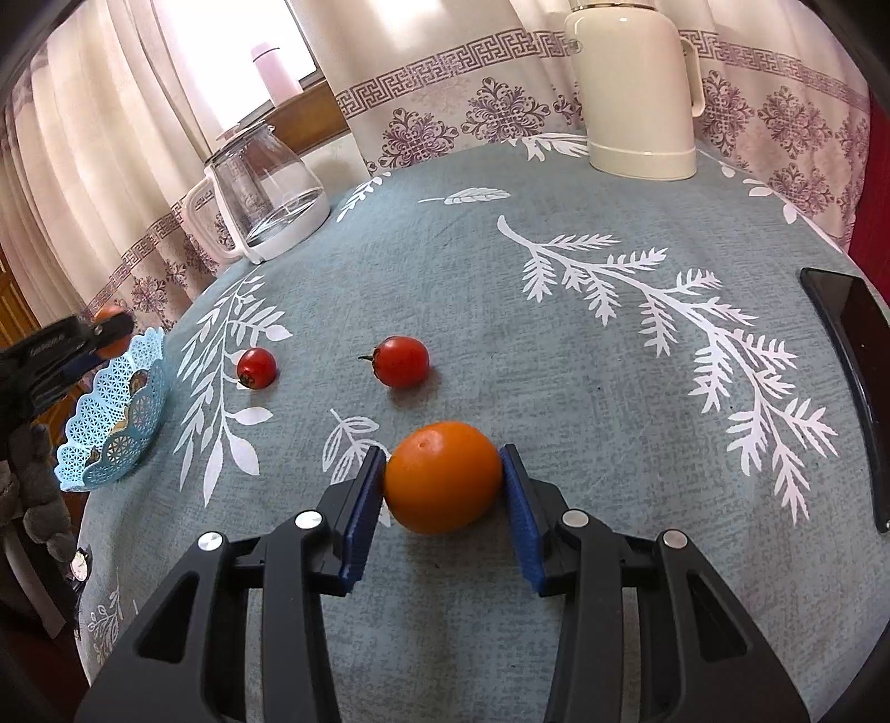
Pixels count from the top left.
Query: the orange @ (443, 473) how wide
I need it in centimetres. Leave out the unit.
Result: 3.8
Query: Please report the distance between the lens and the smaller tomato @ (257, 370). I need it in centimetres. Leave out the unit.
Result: 21.2
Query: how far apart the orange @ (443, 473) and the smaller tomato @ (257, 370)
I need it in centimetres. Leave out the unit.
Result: 17.3
